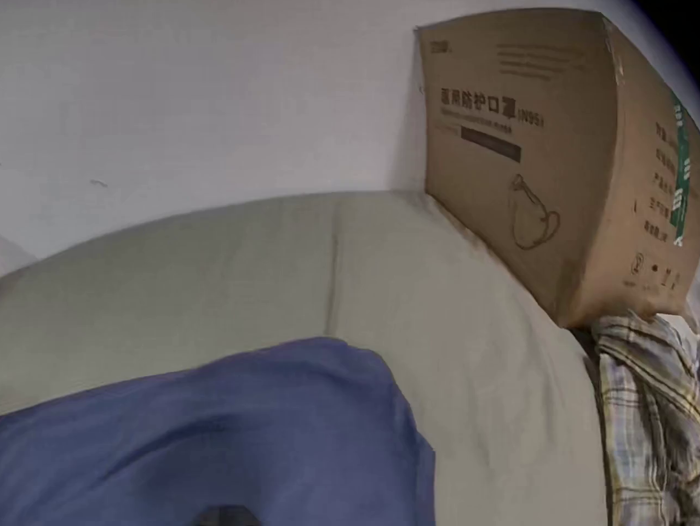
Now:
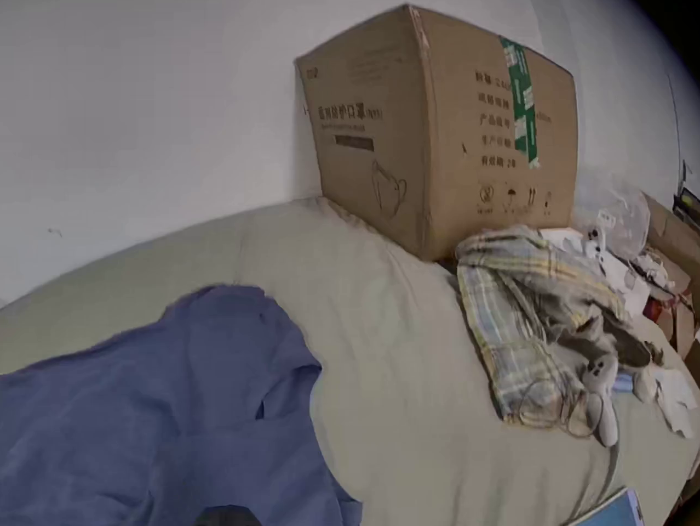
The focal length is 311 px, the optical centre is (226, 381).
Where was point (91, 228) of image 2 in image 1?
[143, 185]
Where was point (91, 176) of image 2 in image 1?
[149, 122]
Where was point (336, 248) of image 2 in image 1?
[460, 276]
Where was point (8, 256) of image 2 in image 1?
[42, 208]
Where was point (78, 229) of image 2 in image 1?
[126, 184]
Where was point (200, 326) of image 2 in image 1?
[285, 376]
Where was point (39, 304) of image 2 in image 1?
[69, 269]
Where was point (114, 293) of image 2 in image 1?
[160, 275]
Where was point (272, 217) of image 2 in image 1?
[370, 208]
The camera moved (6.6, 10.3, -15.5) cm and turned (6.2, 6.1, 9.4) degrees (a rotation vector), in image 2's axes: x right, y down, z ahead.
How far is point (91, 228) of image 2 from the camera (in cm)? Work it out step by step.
Same point in image 1: (143, 185)
Lens distortion: too large to triangulate
Estimated depth ≈ 92.0 cm
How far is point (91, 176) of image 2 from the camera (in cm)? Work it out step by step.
Same point in image 1: (149, 122)
Lens distortion: too large to triangulate
Estimated depth ≈ 79.7 cm
